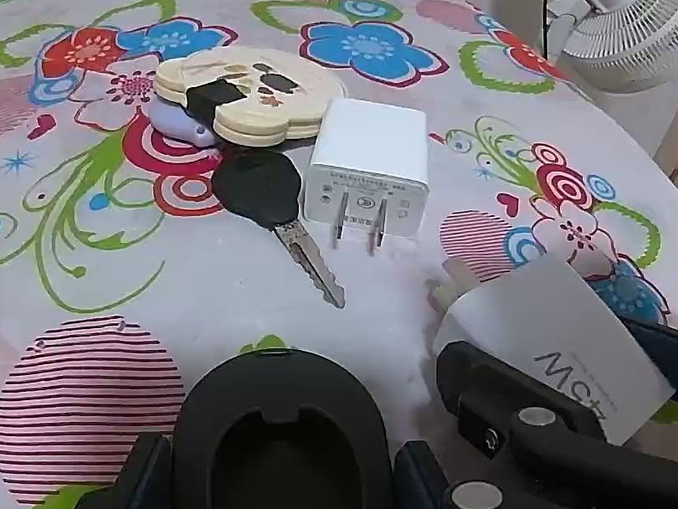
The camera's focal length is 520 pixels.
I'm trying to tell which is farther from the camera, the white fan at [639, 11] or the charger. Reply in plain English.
Between the charger and the white fan at [639, 11], the one that lies farther from the camera is the white fan.

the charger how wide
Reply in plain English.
The width across the charger works out to 38 mm.

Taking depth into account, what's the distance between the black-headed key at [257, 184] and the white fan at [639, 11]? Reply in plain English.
Taking depth into account, the black-headed key at [257, 184] and the white fan at [639, 11] are 626 mm apart.

